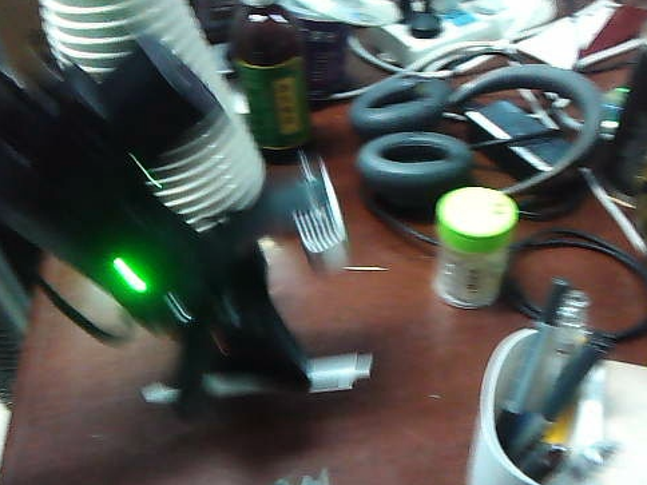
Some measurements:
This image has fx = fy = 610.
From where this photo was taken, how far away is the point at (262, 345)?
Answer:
34.4 cm
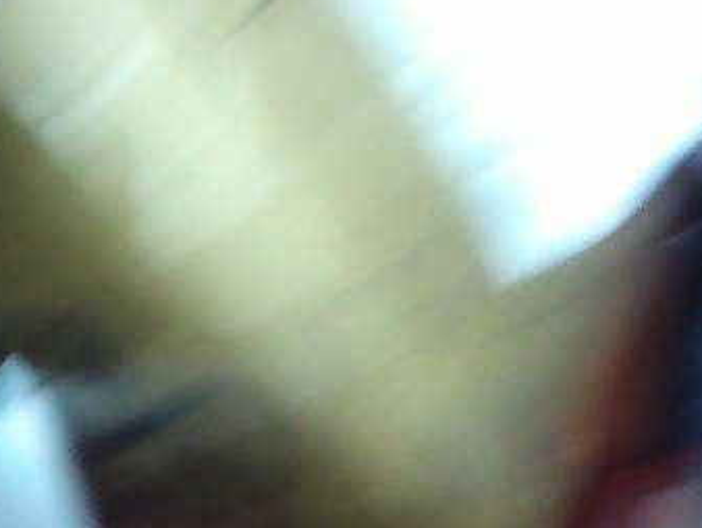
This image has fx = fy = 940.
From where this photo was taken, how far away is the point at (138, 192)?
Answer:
11.6 cm
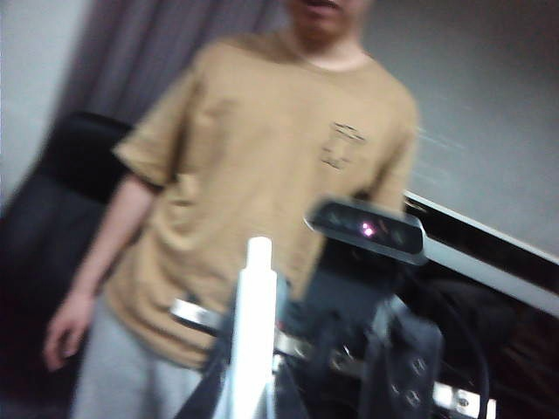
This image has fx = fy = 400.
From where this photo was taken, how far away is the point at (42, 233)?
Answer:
131.8 cm
